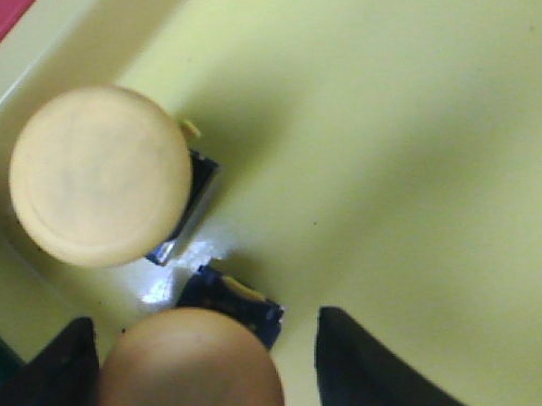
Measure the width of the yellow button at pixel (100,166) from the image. 39 mm.
